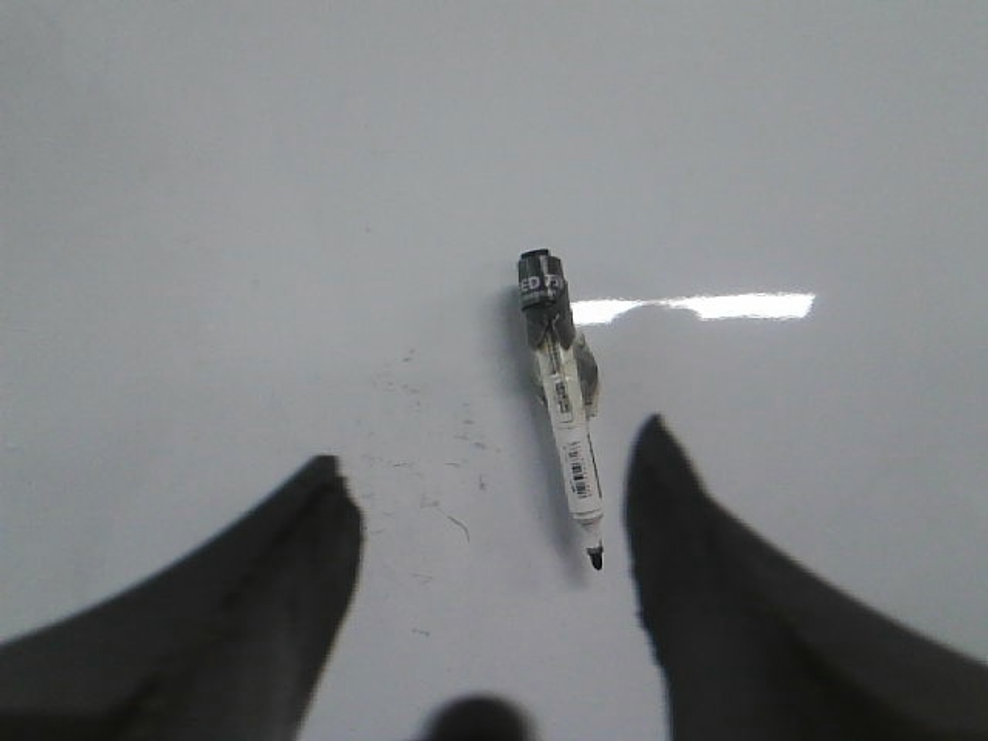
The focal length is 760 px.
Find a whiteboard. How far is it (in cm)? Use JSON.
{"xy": [233, 186], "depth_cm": 35.1}
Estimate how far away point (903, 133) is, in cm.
34.7
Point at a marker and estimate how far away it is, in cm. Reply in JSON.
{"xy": [564, 405], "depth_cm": 31.9}
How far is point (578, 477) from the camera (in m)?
0.32
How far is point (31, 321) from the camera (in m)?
0.35
